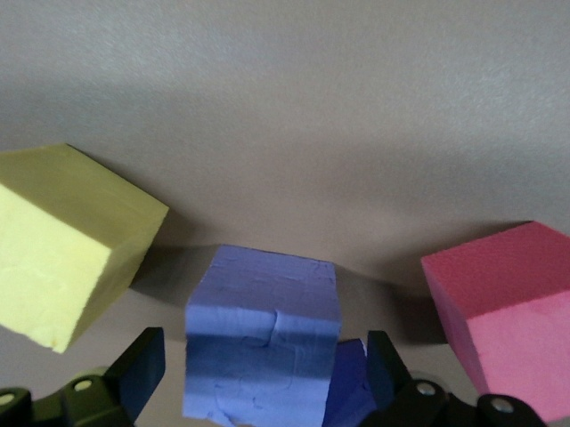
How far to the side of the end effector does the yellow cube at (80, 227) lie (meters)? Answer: Left by 0.069 m
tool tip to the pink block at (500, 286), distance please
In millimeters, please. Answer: 106 mm
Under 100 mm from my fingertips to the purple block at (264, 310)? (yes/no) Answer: Yes
